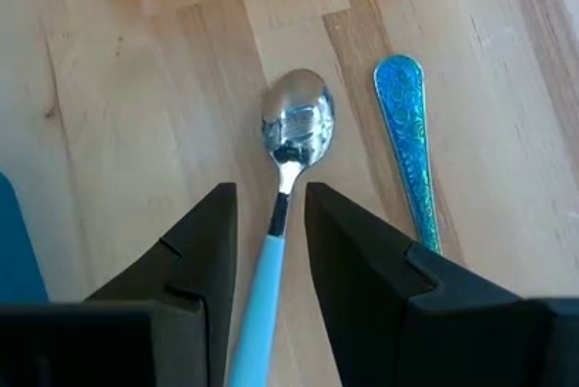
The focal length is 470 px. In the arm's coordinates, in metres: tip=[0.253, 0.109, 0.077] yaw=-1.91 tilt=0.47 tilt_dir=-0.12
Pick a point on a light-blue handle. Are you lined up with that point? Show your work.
Light-blue handle: at (257, 333)
Going straight down, the gripper lands at: (286, 194)
Error right in the image ≈ -0.011 m
Error up in the image ≈ -0.055 m
Image right, in the arm's axes = (cos(yaw), sin(yaw)) = (cos(-1.91), sin(-1.91)) = (-0.333, -0.943)
Image up, in the arm's axes = (-sin(yaw), cos(yaw)) = (0.943, -0.333)
Move = error right · image right + error up · image up = -0.011 · (-0.333, -0.943) + (-0.055) · (0.943, -0.333) = (-0.048, 0.029) m
Target = tip + move = (0.253, 0.109) + (-0.048, 0.029) = (0.205, 0.138) m
Length of the move = √((-0.048)² + 0.029²) = 0.056 m
Lined up (within 0.02 m)? 0.056 ≥ 0.02, so no
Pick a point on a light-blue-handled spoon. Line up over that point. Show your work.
Light-blue-handled spoon: at (298, 110)
Going straight down, the gripper lands at: (286, 194)
Error right in the image ≈ 0.005 m
Error up in the image ≈ 0.034 m
Image right, in the arm's axes = (cos(yaw), sin(yaw)) = (cos(-1.91), sin(-1.91)) = (-0.333, -0.943)
Image up, in the arm's axes = (-sin(yaw), cos(yaw)) = (0.943, -0.333)
Move = error right · image right + error up · image up = 0.005 · (-0.333, -0.943) + 0.034 · (0.943, -0.333) = (0.030, -0.016) m
Target = tip + move = (0.253, 0.109) + (0.030, -0.016) = (0.283, 0.093) m
Length of the move = √(0.030² + (-0.016)²) = 0.034 m
Lined up already (within 0.02 m)? 0.034 ≥ 0.02, so no
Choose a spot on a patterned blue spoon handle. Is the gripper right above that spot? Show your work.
Patterned blue spoon handle: at (400, 73)
Going straight down, the gripper lands at: (286, 194)
Error right in the image ≈ 0.047 m
Error up in the image ≈ 0.050 m
Image right, in the arm's axes = (cos(yaw), sin(yaw)) = (cos(-1.91), sin(-1.91)) = (-0.333, -0.943)
Image up, in the arm's axes = (-sin(yaw), cos(yaw)) = (0.943, -0.333)
Move = error right · image right + error up · image up = 0.047 · (-0.333, -0.943) + 0.050 · (0.943, -0.333) = (0.031, -0.061) m
Target = tip + move = (0.253, 0.109) + (0.031, -0.061) = (0.284, 0.048) m
Length of the move = √(0.031² + (-0.061)²) = 0.068 m
Lined up (within 0.02 m)? 0.068 ≥ 0.02, so no
